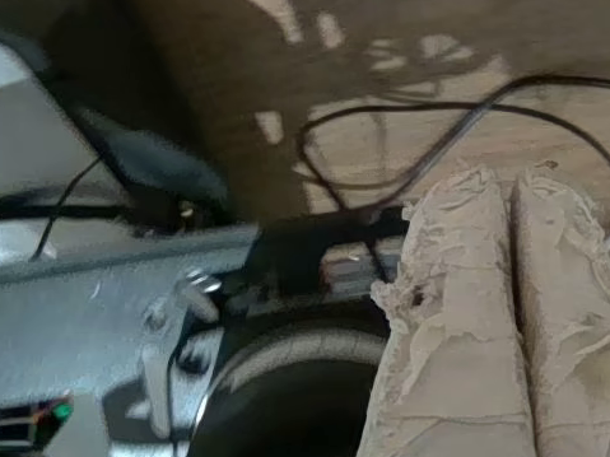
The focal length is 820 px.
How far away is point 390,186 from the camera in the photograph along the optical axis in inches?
31.92

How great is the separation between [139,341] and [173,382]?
0.02m

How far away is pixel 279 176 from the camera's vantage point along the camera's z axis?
0.79 m

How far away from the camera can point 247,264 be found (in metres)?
0.28

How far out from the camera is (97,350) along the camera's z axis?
287mm

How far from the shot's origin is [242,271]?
0.28 metres

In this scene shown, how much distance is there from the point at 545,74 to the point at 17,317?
561mm

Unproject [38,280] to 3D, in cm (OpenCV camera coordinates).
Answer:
(-8.6, 1.7, 28.6)

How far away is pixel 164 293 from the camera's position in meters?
0.28

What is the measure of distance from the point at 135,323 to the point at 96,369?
0.02 meters

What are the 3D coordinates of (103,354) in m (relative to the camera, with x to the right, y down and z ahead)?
(-0.066, 0.042, 0.287)

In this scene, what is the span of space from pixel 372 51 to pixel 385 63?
0.02m

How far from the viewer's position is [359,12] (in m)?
0.66

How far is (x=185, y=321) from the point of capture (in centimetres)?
28.4

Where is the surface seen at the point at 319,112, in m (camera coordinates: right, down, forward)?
(0.015, -0.101, 0.732)

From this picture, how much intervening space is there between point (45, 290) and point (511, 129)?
1.843ft

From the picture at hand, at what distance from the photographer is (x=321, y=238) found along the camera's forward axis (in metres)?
0.29
